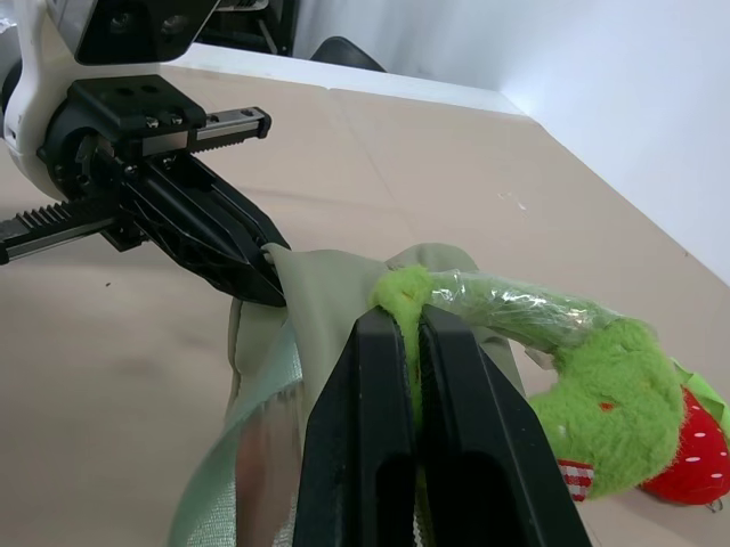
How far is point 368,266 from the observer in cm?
12.5

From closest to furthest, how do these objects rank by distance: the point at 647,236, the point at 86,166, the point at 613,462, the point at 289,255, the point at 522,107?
the point at 613,462 < the point at 289,255 < the point at 86,166 < the point at 647,236 < the point at 522,107

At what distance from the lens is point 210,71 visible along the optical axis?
0.574m

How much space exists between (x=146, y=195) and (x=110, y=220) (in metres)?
0.018

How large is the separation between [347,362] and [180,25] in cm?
13.7

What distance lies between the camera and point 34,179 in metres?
0.165

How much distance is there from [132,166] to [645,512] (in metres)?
0.324

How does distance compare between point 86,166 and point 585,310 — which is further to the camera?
point 86,166

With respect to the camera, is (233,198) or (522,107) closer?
(233,198)

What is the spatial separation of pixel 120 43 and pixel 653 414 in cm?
17.7

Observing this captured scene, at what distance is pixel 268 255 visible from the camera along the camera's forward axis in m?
0.146

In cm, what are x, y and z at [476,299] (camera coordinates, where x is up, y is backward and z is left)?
(-0.6, -10.6, -2.7)

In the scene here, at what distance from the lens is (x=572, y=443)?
0.092 metres

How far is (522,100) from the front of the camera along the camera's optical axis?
767mm

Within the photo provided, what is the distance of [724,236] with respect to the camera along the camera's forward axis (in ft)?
1.669

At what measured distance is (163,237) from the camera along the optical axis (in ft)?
0.500

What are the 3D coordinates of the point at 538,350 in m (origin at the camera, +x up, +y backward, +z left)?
(-0.019, -0.111, -0.044)

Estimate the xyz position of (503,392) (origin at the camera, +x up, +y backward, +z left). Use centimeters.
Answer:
(-1.8, -6.8, -2.2)

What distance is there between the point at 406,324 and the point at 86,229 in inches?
4.71

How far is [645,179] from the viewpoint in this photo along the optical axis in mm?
588

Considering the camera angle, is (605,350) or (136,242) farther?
(136,242)

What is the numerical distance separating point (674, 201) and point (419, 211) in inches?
13.91

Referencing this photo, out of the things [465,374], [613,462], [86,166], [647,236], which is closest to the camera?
[465,374]
